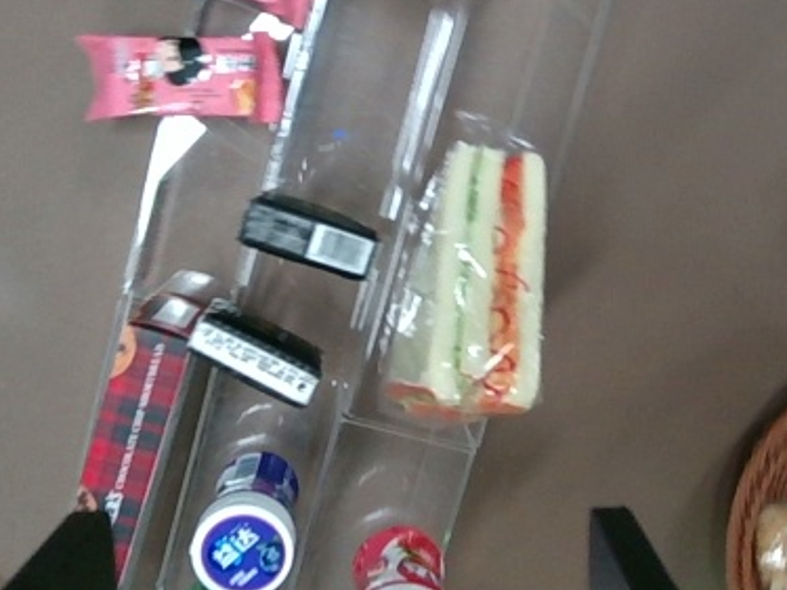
gripper-frame in-plane end effector move to the sandwich seen at <475, 282> = right by 0.038 m, up by 0.006 m
forward distance from the jaw tips along the tool axis to the sandwich seen at <475, 282> = 0.216 m
